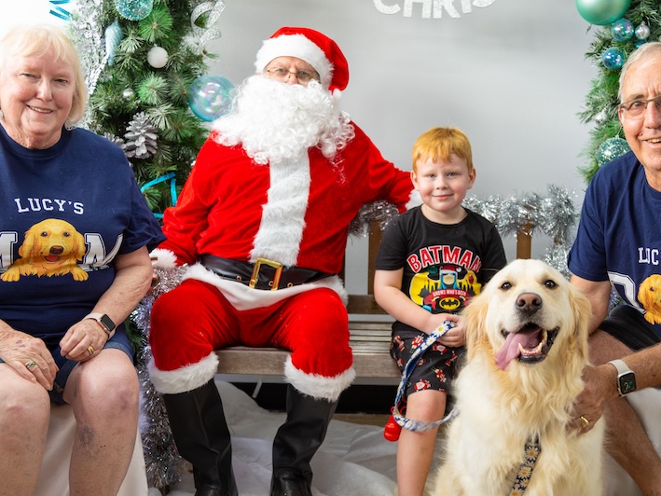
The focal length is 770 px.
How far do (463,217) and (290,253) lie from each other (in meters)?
0.60

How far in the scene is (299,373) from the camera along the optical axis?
2350 mm

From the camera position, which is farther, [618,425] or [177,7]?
[177,7]

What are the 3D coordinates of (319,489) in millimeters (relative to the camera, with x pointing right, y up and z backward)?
(-38, -844, -2708)

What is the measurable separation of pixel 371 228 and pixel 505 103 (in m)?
0.91

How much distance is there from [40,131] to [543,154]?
2.13m

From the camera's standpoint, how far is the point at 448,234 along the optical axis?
2535mm

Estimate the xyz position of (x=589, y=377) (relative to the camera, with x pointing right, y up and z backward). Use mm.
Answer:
(642, -320, -1874)

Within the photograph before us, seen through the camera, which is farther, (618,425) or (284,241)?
(284,241)

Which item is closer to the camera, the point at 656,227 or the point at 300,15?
the point at 656,227

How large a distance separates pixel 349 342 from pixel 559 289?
91cm

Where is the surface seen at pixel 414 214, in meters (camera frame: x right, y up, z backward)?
(0.28, 0.11, -2.57)

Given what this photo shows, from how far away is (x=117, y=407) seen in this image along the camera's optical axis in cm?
202

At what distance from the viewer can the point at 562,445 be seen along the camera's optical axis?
1813mm

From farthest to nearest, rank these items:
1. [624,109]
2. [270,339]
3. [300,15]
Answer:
[300,15]
[270,339]
[624,109]

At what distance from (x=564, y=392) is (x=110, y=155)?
4.68 feet

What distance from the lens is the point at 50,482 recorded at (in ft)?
7.22

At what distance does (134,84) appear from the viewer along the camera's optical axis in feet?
9.16

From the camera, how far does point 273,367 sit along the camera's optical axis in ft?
8.06

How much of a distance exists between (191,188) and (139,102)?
14.8 inches

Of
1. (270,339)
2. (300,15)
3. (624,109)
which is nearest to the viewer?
(624,109)

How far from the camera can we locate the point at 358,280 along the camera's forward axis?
11.4 feet

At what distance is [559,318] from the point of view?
70.0 inches
